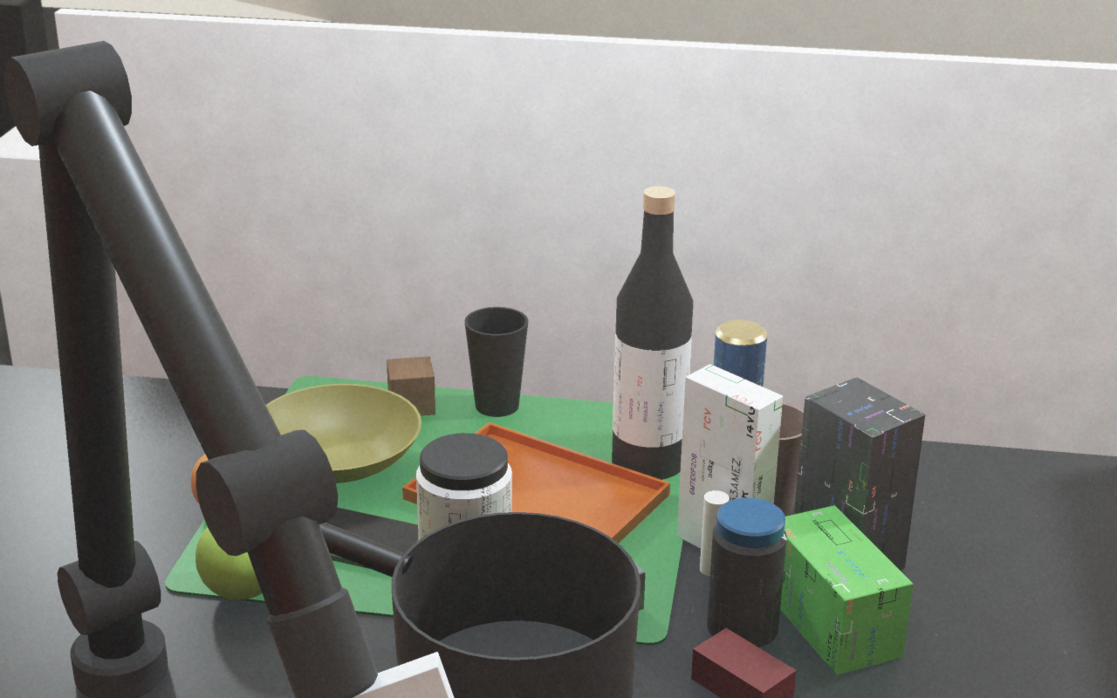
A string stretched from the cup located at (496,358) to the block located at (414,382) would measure 0.10 metres.
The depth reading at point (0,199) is 3.42 metres.
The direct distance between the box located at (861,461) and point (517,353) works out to 0.44 metres.
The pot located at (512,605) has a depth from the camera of 1.41 metres.
